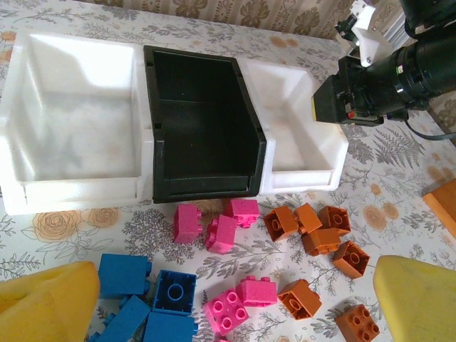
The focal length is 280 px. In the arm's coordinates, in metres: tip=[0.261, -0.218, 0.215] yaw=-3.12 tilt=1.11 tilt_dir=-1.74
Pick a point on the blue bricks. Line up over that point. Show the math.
Blue bricks: at (171, 291)
Going straight down, the gripper lands at: (163, 330)
Error right in the image ≈ 0.002 m
Error up in the image ≈ 0.028 m
Image right, in the arm's axes = (cos(yaw), sin(yaw)) = (cos(-3.12), sin(-3.12)) = (-1.000, -0.022)
Image up, in the arm's axes = (-sin(yaw), cos(yaw)) = (0.022, -1.000)
Move = error right · image right + error up · image up = 0.002 · (-1.000, -0.022) + 0.028 · (0.022, -1.000) = (-0.001, -0.028) m
Goal = tip + move = (0.261, -0.218) + (-0.001, -0.028) = (0.260, -0.246) m
Distance to move = √((-0.001)² + (-0.028)²) = 0.028 m
Lined up before moving (within 0.02 m)? 0.028 ≥ 0.02, so no
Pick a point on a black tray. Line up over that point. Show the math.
Black tray: at (204, 187)
Going straight down, the gripper lands at: (163, 330)
Error right in the image ≈ 0.024 m
Error up in the image ≈ 0.135 m
Image right, in the arm's axes = (cos(yaw), sin(yaw)) = (cos(-3.12), sin(-3.12)) = (-1.000, -0.022)
Image up, in the arm's axes = (-sin(yaw), cos(yaw)) = (0.022, -1.000)
Move = error right · image right + error up · image up = 0.024 · (-1.000, -0.022) + 0.135 · (0.022, -1.000) = (-0.021, -0.136) m
Goal = tip + move = (0.261, -0.218) + (-0.021, -0.136) = (0.240, -0.354) m
Distance to move = √((-0.021)² + (-0.136)²) = 0.138 m
Lined up before moving (within 0.02 m)? 0.138 ≥ 0.02, so no
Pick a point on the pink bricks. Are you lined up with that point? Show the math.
Pink bricks: at (220, 231)
Going straight down, the gripper lands at: (163, 330)
Error right in the image ≈ 0.045 m
Error up in the image ≈ 0.089 m
Image right, in the arm's axes = (cos(yaw), sin(yaw)) = (cos(-3.12), sin(-3.12)) = (-1.000, -0.022)
Image up, in the arm's axes = (-sin(yaw), cos(yaw)) = (0.022, -1.000)
Move = error right · image right + error up · image up = 0.045 · (-1.000, -0.022) + 0.089 · (0.022, -1.000) = (-0.043, -0.090) m
Goal = tip + move = (0.261, -0.218) + (-0.043, -0.090) = (0.218, -0.308) m
Distance to move = √((-0.043)² + (-0.090)²) = 0.100 m
Lined up (within 0.02 m)? 0.100 ≥ 0.02, so no
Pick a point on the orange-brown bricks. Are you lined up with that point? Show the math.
Orange-brown bricks: at (310, 229)
Going straight down, the gripper lands at: (163, 330)
Error right in the image ≈ 0.154 m
Error up in the image ≈ 0.108 m
Image right, in the arm's axes = (cos(yaw), sin(yaw)) = (cos(-3.12), sin(-3.12)) = (-1.000, -0.022)
Image up, in the arm's axes = (-sin(yaw), cos(yaw)) = (0.022, -1.000)
Move = error right · image right + error up · image up = 0.154 · (-1.000, -0.022) + 0.108 · (0.022, -1.000) = (-0.152, -0.111) m
Goal = tip + move = (0.261, -0.218) + (-0.152, -0.111) = (0.109, -0.329) m
Distance to move = √((-0.152)² + (-0.111)²) = 0.188 m
Lined up (within 0.02 m)? 0.188 ≥ 0.02, so no
